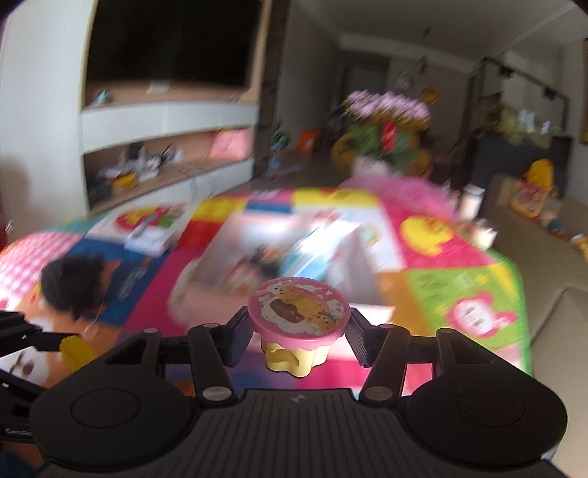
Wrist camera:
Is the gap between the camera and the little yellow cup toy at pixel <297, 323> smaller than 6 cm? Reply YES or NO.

NO

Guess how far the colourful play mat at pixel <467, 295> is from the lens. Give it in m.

Roughly 0.396 m.

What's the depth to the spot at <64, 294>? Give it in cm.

Depth: 21.8 cm.

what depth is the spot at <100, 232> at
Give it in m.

0.412 m.

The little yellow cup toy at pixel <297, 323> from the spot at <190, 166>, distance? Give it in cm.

roughly 201.2 cm

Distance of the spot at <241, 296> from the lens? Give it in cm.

That's 23.7 cm.

